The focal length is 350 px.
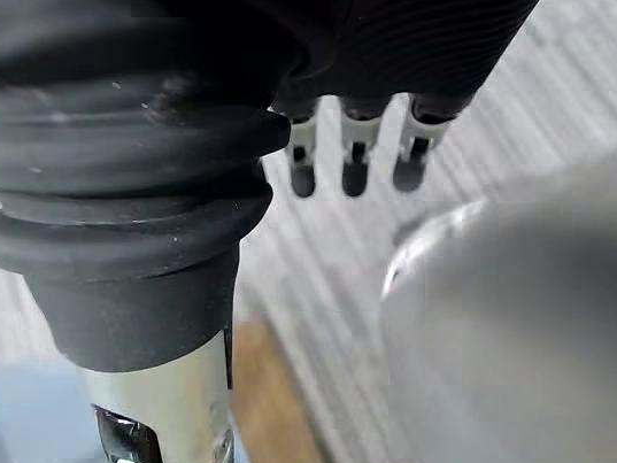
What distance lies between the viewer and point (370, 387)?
590 mm

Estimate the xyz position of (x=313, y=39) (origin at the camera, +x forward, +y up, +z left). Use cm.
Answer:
(6.1, 3.4, -0.1)

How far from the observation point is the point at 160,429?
0.08 meters

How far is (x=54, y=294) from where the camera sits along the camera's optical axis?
0.203 ft

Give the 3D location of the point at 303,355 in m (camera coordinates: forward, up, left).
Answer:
(0.637, -0.228, 0.008)

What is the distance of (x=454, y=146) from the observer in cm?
55.7

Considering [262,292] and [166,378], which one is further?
[262,292]

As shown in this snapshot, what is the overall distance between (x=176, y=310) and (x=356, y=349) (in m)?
0.58

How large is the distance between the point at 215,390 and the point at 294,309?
1.872 ft

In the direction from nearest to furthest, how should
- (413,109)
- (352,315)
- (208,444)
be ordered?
(208,444)
(413,109)
(352,315)

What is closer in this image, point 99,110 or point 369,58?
point 99,110

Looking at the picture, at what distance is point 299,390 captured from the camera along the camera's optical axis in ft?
2.10

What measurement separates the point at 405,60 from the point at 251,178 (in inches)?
1.94

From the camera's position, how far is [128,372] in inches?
2.82

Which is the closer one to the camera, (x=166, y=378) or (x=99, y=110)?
(x=99, y=110)

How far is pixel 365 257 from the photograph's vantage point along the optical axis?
598 millimetres

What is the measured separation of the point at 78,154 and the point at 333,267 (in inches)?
22.92

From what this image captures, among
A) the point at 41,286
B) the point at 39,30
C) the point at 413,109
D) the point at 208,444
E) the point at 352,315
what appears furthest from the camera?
the point at 352,315

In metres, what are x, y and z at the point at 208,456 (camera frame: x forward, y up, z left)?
(0.089, -0.058, 0.026)

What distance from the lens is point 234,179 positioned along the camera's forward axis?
6.2 centimetres

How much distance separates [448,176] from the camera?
558mm

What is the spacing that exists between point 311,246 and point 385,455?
37.1 cm

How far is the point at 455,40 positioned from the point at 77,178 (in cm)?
8.0
